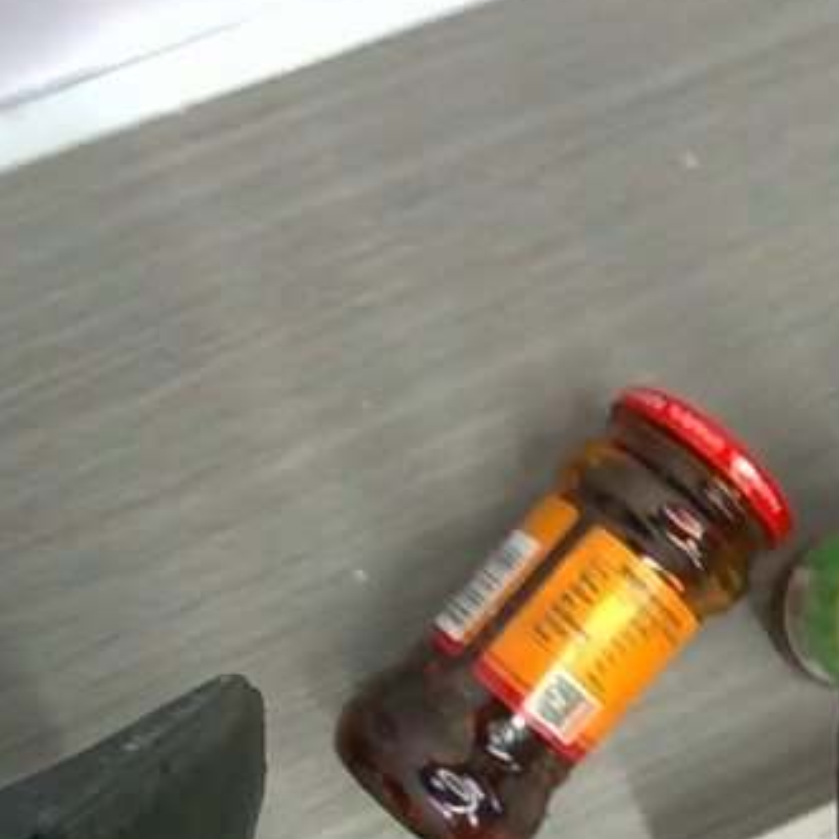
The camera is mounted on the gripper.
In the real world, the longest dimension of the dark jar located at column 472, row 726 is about 13.4 centimetres.
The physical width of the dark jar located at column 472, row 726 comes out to 5.5 centimetres.
